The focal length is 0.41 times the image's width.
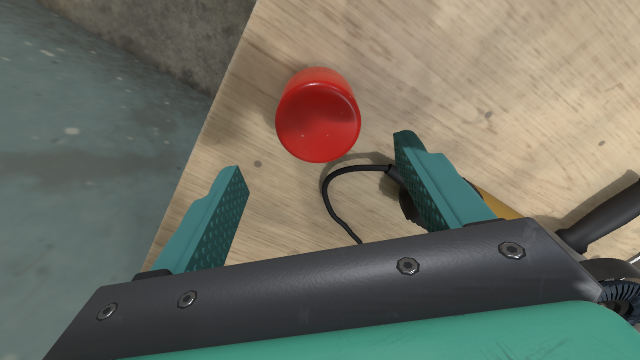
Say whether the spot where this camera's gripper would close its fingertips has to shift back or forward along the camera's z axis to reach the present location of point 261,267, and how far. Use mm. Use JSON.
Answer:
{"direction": "back", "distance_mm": 86}

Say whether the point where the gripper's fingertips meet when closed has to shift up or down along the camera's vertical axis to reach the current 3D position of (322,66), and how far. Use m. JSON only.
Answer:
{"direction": "up", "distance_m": 0.085}

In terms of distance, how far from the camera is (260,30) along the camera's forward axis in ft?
0.692

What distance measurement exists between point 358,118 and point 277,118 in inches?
2.29

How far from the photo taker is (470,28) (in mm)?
211

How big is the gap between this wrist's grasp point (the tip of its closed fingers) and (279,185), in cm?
14.3

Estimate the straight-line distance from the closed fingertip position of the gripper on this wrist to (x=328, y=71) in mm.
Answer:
98

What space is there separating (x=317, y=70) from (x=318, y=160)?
2.74 inches

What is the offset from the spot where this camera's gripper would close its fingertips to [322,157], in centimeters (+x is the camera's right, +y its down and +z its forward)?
(0.4, -0.9, 6.0)

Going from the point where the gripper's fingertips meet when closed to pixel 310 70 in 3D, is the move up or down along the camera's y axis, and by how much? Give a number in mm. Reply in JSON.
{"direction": "up", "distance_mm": 77}

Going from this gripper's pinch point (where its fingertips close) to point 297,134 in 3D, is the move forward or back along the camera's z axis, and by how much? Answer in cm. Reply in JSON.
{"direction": "forward", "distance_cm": 5.0}

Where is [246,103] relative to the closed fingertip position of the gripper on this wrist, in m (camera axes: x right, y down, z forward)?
(-0.063, -0.059, 0.089)

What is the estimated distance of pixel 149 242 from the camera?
542mm

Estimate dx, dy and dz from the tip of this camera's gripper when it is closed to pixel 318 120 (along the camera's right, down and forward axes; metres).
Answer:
(0.001, -0.034, 0.044)

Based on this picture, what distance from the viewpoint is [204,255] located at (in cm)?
10.4

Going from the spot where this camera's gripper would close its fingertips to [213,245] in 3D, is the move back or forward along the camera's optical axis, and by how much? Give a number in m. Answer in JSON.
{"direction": "back", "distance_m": 0.041}

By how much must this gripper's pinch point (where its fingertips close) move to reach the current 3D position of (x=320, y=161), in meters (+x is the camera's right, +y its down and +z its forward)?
(0.002, -0.006, 0.062)

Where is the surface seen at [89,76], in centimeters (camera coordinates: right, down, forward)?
(-68.3, -30.7, 81.2)

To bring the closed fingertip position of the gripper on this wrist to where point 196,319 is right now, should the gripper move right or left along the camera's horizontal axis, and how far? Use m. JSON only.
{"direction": "left", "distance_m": 0.025}

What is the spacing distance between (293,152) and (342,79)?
69 millimetres
